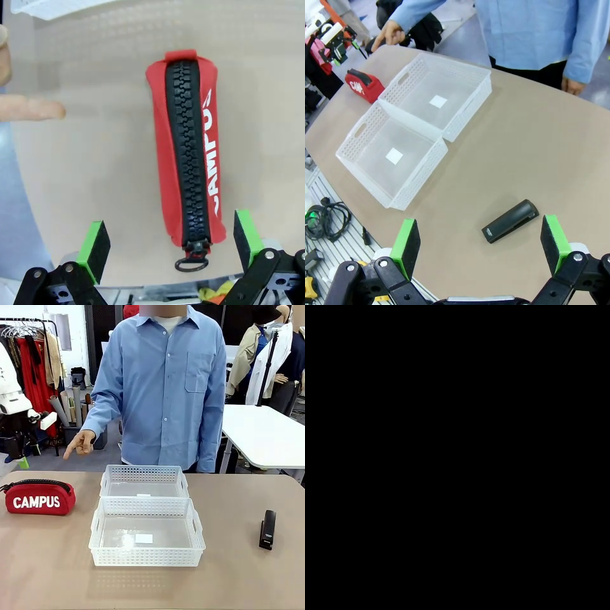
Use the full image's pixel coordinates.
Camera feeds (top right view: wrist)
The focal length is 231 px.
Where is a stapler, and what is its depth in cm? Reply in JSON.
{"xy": [509, 220], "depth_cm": 42.5}
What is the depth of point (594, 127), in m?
0.514
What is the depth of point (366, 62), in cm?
93.0
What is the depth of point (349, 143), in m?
0.621
